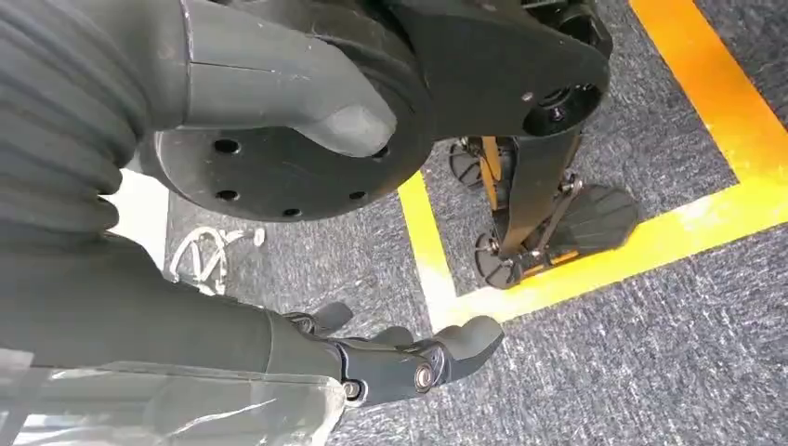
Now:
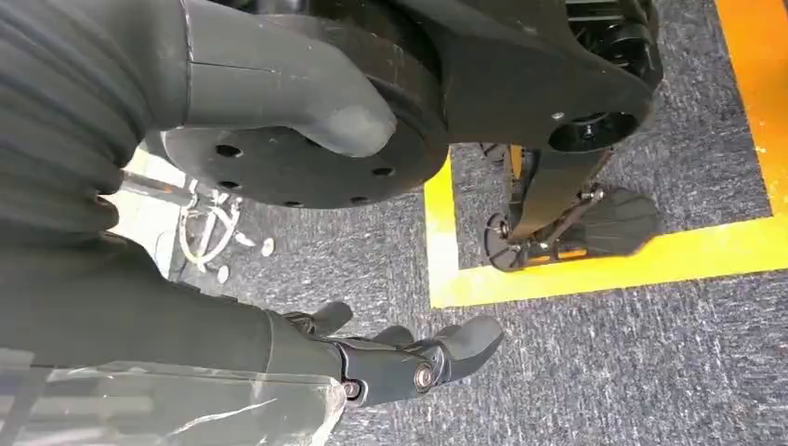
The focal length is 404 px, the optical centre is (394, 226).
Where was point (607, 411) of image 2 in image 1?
[637, 409]
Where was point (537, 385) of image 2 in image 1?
[561, 398]
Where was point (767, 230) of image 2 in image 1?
[738, 197]
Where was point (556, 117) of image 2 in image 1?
[525, 99]
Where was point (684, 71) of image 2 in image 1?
[624, 72]
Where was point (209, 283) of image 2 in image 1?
hidden
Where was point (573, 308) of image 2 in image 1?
[578, 311]
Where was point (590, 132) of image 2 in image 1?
[559, 114]
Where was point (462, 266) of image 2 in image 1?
[459, 293]
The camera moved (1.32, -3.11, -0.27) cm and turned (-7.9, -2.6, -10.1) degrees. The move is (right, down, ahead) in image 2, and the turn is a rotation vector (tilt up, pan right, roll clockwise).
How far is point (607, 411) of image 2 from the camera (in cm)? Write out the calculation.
In image 1: (637, 409)
Lens distortion: small
Without the rotation = (637, 409) rotated by (7.9, 2.6, 10.1) degrees = (617, 389)
Disparity in y = 389 - 411 = -22 px
Pixels from centre = 389 - 226 = 163 px
Depth = (focal length * move down - pixels from centre * move ahead) / disparity = (404 * (-3.11) - 163 * (-0.27)) / (-22) = (-1256.44 - (-44.01)) / (-22) = -1212.43 / (-22) = 55.1 cm
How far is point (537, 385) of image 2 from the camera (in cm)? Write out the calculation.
In image 1: (561, 398)
Lens distortion: small
Without the rotation = (561, 398) rotated by (7.9, 2.6, 10.1) degrees = (546, 365)
Disparity in y = 365 - 385 = -20 px
Pixels from centre = 365 - 226 = 139 px
Depth = (focal length * move down - pixels from centre * move ahead) / disparity = (404 * (-3.11) - 139 * (-0.27)) / (-20) = (-1256.44 - (-37.53)) / (-20) = -1218.91 / (-20) = 60.9 cm
